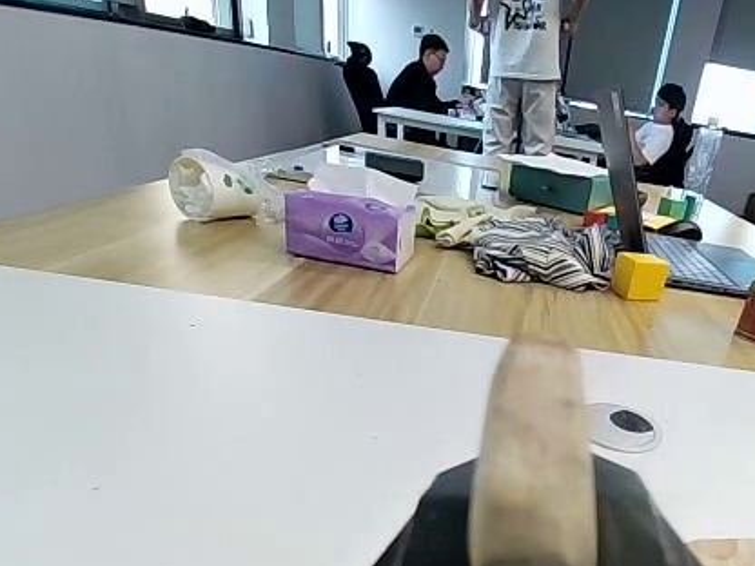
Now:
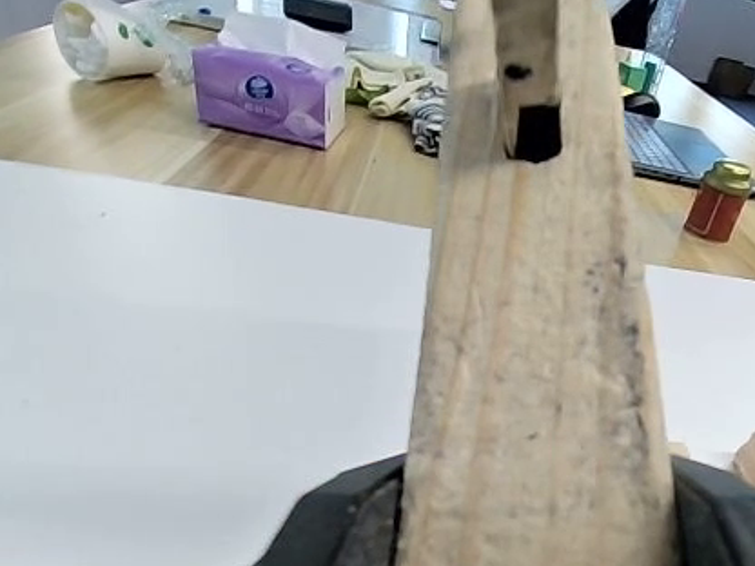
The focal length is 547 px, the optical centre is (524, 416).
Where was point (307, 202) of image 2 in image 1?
[377, 315]
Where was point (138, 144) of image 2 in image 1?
[232, 270]
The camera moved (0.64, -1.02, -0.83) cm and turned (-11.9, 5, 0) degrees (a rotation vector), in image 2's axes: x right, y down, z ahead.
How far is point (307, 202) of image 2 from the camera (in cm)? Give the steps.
Same point in image 1: (377, 315)
Lens distortion: small
Without the rotation = (377, 315) rotated by (11.9, -5, 0) degrees = (313, 186)
Disparity in y = 186 - 202 = -16 px
Pixels from centre = 186 - 416 = -230 px
Depth = (focal length * move down - pixels from centre * move ahead) / disparity = (547 * (-1.02) - (-230) * (-0.83)) / (-16) = (-557.94 - 190.9) / (-16) = -748.84 / (-16) = 46.8 cm
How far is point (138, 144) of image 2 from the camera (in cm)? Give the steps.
Same point in image 1: (232, 270)
Lens distortion: small
Without the rotation = (232, 270) rotated by (11.9, -5, 0) degrees = (138, 127)
Disparity in y = 127 - 144 = -17 px
Pixels from centre = 127 - 416 = -289 px
Depth = (focal length * move down - pixels from centre * move ahead) / disparity = (547 * (-1.02) - (-289) * (-0.83)) / (-17) = (-557.94 - 239.87) / (-17) = -797.81 / (-17) = 46.9 cm
